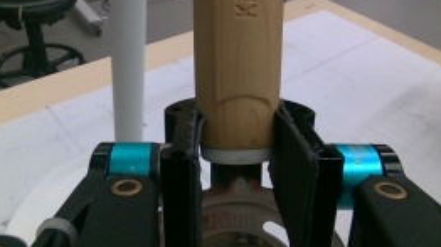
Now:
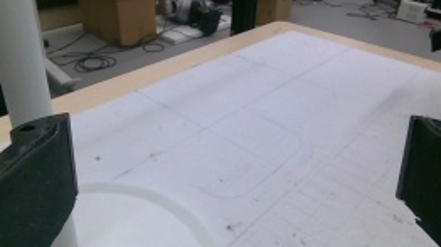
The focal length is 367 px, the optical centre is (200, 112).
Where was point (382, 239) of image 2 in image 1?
hidden
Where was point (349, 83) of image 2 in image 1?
[369, 75]
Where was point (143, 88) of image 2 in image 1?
[183, 59]
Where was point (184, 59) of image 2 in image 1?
hidden
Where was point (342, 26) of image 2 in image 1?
out of view
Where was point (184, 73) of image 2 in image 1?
hidden
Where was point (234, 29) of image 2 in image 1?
out of view
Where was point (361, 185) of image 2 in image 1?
hidden
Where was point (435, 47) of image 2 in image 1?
out of view
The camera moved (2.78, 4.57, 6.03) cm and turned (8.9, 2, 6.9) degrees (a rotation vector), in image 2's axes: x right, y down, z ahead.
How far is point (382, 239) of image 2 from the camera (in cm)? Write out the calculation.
Same point in image 1: hidden, so can't triangulate
Depth by eye ≈ 29.5 cm
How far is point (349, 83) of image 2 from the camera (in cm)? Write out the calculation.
Same point in image 1: (369, 75)
Lens distortion: small
Corrected for the turn = (369, 75) rotated by (-8.9, -2, -6.9) degrees = (350, 113)
Disparity in y = 113 - 83 = 30 px
Pixels from centre = 113 - 112 = 1 px
Depth = (focal length · move down - pixels from centre · move ahead) / disparity = (367 · 4.57 - 1 · 6.03) / 30 = (1677.19 - 6.03) / 30 = 1671.16 / 30 = 55.7 cm
